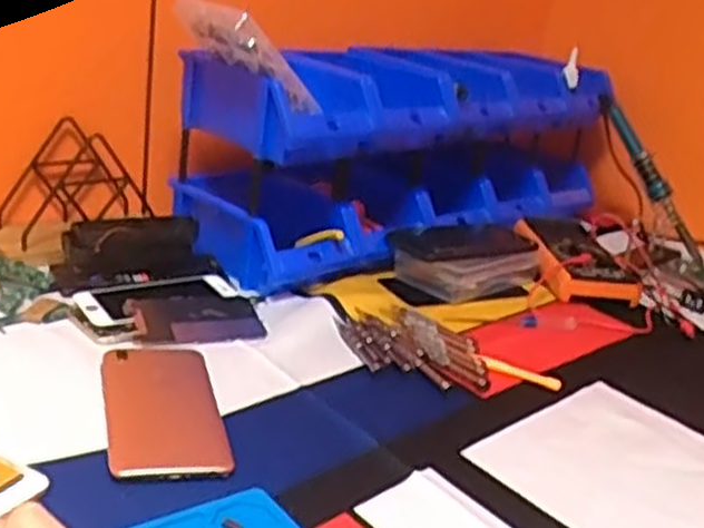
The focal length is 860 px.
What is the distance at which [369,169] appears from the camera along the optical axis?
0.908 meters

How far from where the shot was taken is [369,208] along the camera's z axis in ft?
3.029

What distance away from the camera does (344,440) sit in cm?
59.0

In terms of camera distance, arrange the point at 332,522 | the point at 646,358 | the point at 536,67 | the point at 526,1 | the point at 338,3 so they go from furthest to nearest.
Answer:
the point at 338,3 > the point at 526,1 > the point at 536,67 > the point at 646,358 > the point at 332,522

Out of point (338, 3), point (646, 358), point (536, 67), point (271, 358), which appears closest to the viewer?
point (271, 358)

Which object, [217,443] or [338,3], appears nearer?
[217,443]

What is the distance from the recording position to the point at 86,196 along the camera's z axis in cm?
88.1

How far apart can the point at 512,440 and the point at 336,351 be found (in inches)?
6.38

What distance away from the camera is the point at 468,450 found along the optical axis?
0.595m

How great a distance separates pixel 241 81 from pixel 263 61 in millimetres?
38

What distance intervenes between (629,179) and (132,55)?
2.015 feet

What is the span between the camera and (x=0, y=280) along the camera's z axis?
2.377 feet

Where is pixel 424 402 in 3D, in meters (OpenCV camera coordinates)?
(0.054, 0.103, 0.644)

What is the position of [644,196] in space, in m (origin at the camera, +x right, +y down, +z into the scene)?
(0.352, -0.081, 1.052)

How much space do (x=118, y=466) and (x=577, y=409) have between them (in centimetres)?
35.3

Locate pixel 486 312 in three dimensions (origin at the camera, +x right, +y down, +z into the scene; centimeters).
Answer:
(12.7, 4.6, 82.2)

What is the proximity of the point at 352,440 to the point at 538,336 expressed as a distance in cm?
27.4

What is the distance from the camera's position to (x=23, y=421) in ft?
1.809

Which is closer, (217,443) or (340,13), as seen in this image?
(217,443)

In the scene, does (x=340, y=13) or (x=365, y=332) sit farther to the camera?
(x=340, y=13)

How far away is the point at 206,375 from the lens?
629 millimetres

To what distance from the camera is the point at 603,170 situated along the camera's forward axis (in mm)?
1124

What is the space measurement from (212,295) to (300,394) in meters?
0.156
